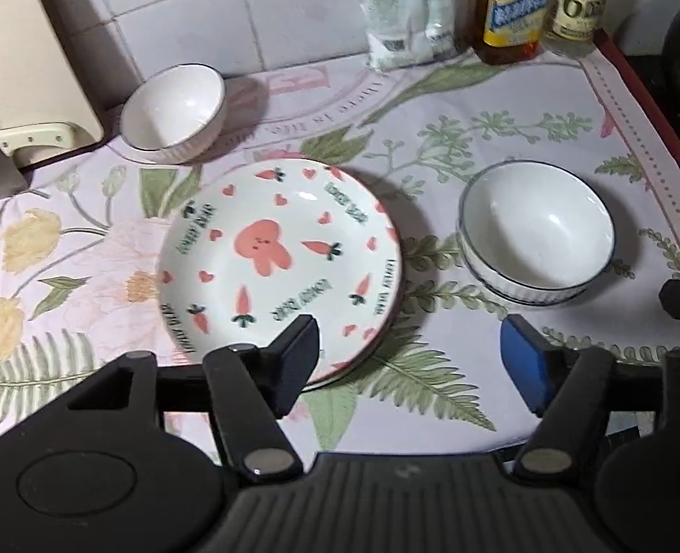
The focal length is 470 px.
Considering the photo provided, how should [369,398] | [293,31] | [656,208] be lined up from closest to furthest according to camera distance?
1. [369,398]
2. [656,208]
3. [293,31]

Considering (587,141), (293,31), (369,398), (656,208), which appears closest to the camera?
(369,398)

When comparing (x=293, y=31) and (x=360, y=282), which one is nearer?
(x=360, y=282)

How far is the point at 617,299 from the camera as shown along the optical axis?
36.6cm

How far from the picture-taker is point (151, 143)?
0.47m

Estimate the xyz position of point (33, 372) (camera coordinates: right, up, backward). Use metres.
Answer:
(-0.314, -0.107, -0.403)

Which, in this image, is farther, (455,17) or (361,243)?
(455,17)

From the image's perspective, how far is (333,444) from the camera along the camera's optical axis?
13.88 inches

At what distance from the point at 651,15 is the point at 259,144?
0.56 metres

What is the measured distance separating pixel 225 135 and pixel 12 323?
320mm

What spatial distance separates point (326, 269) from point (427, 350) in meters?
0.10

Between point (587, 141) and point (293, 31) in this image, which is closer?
point (587, 141)

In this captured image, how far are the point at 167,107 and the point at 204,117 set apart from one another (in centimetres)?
4.5

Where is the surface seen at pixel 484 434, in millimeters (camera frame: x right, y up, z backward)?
(107, -124, -340)

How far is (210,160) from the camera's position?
1.552 ft

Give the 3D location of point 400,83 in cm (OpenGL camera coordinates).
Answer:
(6.3, 21.0, -48.5)

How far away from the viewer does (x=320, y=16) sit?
468 mm

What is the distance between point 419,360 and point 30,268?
423mm

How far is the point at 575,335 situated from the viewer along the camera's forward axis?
0.36 metres

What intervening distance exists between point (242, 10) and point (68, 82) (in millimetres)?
209

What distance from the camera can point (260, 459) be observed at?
0.220ft

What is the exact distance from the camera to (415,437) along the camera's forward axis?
347mm

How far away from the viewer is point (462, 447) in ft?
1.11
